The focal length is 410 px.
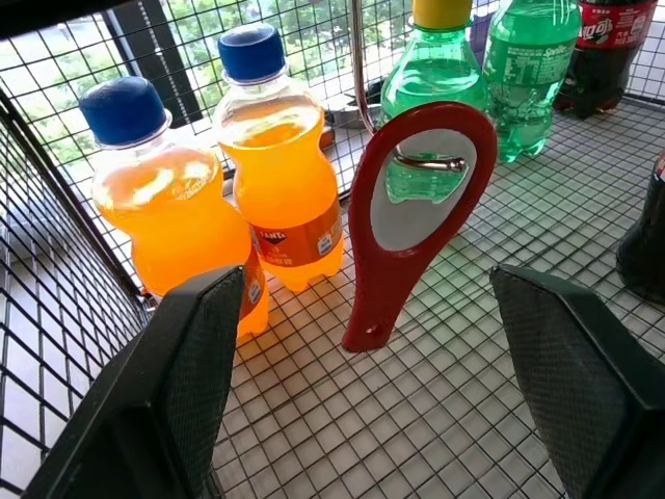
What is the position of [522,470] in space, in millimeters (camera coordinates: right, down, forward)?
(87, 102, 186)

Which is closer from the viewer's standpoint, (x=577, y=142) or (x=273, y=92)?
(x=273, y=92)

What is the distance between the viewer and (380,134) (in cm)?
11.8

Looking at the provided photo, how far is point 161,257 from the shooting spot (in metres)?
0.194

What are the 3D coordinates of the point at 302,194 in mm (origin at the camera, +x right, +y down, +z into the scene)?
(-16, -30, 223)

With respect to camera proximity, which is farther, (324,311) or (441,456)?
(324,311)

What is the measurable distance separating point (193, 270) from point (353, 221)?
103 mm

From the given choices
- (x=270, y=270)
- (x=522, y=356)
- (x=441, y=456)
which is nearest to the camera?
(x=522, y=356)

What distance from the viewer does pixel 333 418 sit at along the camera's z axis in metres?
0.217

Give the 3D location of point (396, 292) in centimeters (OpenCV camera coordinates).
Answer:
(2.5, 1.7, 16.2)

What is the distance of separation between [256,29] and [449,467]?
22.6cm

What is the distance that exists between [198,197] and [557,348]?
5.98 inches

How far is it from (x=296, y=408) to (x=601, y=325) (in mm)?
186

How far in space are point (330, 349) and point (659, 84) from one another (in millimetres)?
441

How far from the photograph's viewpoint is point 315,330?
10.22 inches

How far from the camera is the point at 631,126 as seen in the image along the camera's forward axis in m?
0.376

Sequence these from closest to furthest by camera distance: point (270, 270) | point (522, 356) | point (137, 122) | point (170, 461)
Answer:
point (170, 461) < point (522, 356) < point (137, 122) < point (270, 270)

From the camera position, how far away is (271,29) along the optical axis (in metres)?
0.187

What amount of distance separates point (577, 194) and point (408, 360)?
204 mm

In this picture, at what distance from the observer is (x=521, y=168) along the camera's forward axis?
0.352 meters

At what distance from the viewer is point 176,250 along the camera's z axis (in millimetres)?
192

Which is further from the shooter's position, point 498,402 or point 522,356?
point 498,402

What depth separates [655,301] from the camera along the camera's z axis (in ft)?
0.784
